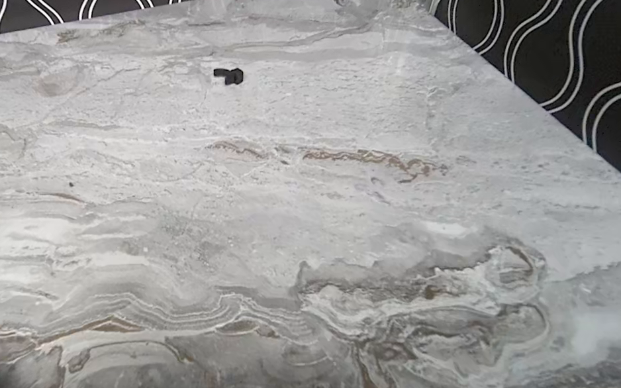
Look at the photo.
Estimate the camera's range to the spot at (343, 57). Roughly is fine.

roughly 13 inches

Estimate the camera's range to the spot at (163, 341). Roughly is fine.

roughly 7 inches

Estimate the camera's range to the spot at (480, 24). Roughly is fine.

roughly 15 inches

Estimate the camera's range to the spot at (316, 314). Roughly is fine.

roughly 7 inches

Estimate the camera's range to the spot at (435, 216). Roughly is fine.

roughly 9 inches

Estimate the camera's range to the spot at (421, 349). Roughly is fine.

roughly 7 inches

I want to know how far the spot at (463, 272) is from the camera. Roughly is fine.

roughly 8 inches

If you stretched a string from the spot at (463, 272) straight to the spot at (163, 341), how long would it be? Roughly is fine.

roughly 5 inches

